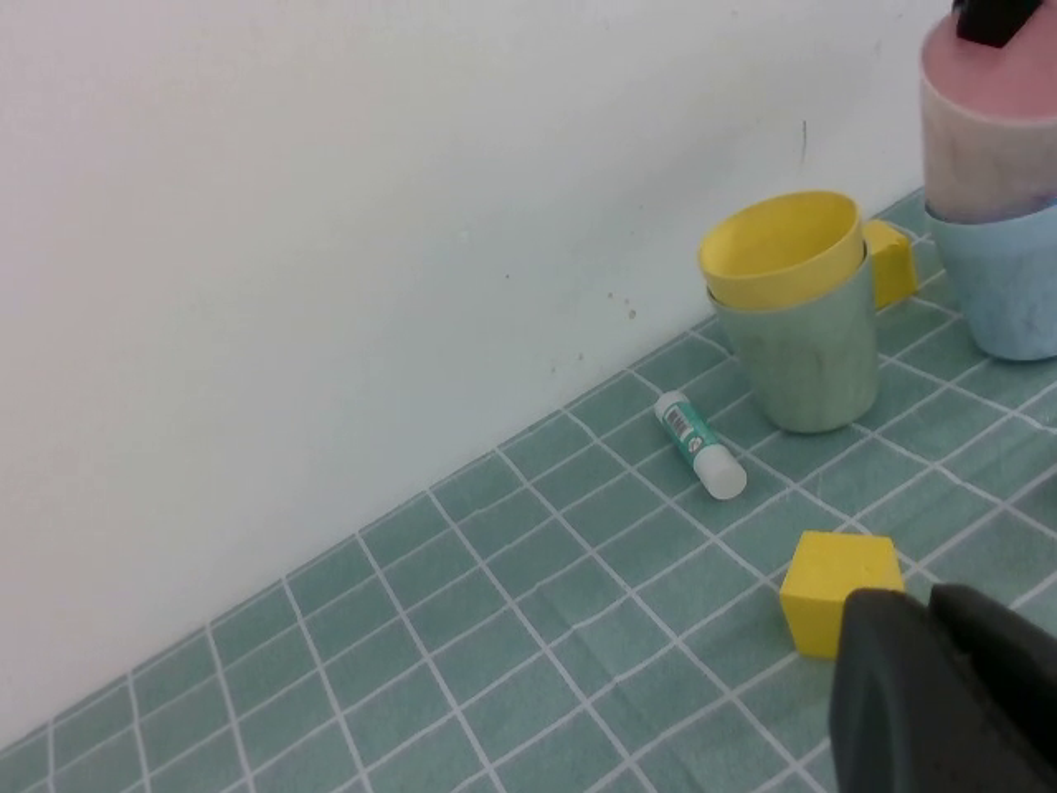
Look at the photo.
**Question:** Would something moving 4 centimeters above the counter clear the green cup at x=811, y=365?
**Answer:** No.

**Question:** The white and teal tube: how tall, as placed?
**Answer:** About 1.9 centimeters.

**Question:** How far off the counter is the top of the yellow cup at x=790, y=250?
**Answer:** About 10.8 centimeters.

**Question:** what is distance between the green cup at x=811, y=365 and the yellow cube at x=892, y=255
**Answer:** About 11.8 centimeters.

